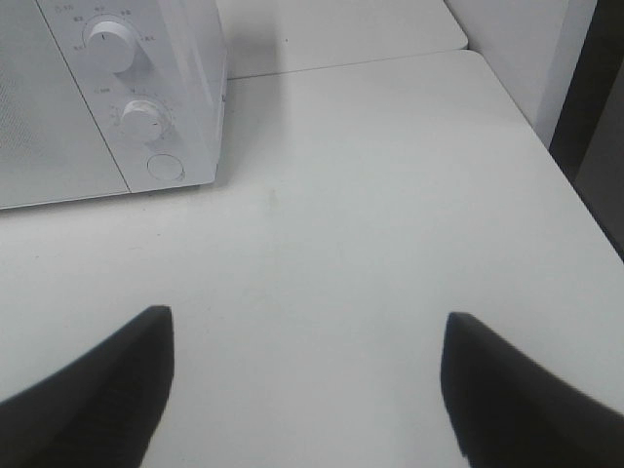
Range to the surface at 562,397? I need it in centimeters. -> 8.4 centimeters.
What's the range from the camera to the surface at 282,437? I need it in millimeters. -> 353 millimeters.
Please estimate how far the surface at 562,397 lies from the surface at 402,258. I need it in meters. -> 0.371 meters.
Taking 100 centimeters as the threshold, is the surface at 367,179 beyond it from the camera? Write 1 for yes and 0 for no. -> 0
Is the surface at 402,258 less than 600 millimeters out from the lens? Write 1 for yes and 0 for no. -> 1
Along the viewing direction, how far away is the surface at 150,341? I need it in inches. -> 3.9 inches.
